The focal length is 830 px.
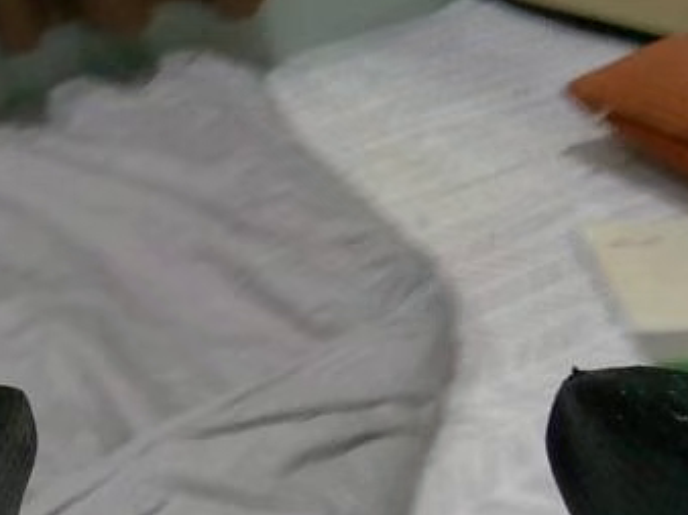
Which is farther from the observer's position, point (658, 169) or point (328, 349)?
point (658, 169)

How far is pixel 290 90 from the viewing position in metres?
1.066

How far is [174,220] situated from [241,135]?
17.3 cm

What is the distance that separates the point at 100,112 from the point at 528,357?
24.49 inches

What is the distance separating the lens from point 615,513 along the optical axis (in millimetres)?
89

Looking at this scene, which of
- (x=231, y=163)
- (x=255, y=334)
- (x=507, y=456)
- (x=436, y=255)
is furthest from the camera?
(x=231, y=163)

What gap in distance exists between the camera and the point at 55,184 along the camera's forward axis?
84.2 centimetres

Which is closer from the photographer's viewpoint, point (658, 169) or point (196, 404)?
point (196, 404)

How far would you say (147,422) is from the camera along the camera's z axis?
1.638ft

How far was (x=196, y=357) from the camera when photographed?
22.60 inches

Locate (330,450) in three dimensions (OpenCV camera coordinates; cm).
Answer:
(-0.7, 10.8, 45.4)

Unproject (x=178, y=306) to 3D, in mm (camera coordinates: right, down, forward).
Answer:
(-130, 39, 635)

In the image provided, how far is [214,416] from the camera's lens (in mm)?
488

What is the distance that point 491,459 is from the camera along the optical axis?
1.632 ft

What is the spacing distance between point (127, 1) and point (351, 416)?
0.669 metres

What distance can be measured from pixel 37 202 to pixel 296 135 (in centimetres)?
28.1

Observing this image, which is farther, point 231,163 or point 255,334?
point 231,163

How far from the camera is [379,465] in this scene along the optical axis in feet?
1.484

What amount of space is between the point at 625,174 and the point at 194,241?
0.391m

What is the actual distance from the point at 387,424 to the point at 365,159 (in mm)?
445

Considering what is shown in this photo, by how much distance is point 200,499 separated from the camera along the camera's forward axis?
418 mm

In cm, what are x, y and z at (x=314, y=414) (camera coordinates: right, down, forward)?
(-1.8, 9.3, 48.3)

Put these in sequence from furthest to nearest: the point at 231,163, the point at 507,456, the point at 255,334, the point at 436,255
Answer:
the point at 231,163, the point at 436,255, the point at 255,334, the point at 507,456
